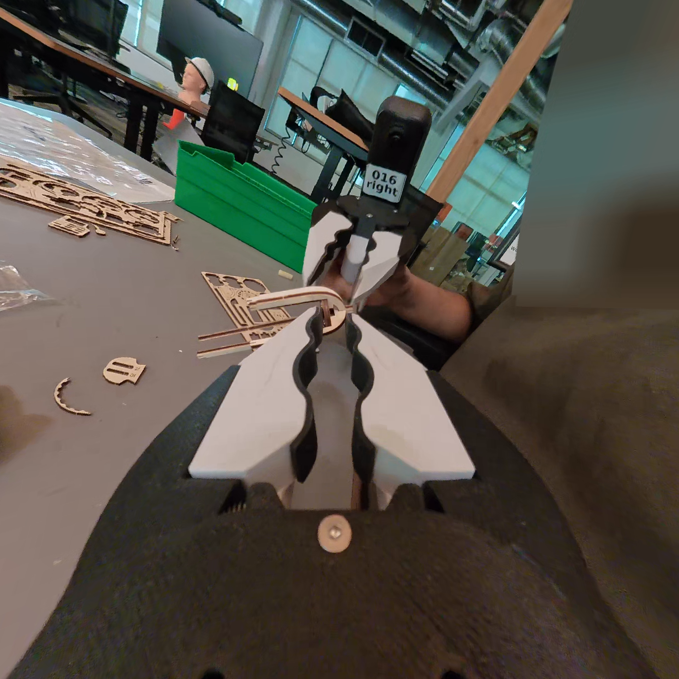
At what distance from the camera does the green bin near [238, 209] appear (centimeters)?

about 50.3 centimeters

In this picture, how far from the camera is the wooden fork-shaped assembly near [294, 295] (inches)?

about 5.6 inches

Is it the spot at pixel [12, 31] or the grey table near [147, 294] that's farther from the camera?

the spot at pixel [12, 31]

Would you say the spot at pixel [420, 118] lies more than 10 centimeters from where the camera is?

yes

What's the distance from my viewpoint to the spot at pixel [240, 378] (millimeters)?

about 90 millimeters

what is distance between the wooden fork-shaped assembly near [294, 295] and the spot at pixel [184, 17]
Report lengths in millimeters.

about 6930 millimeters

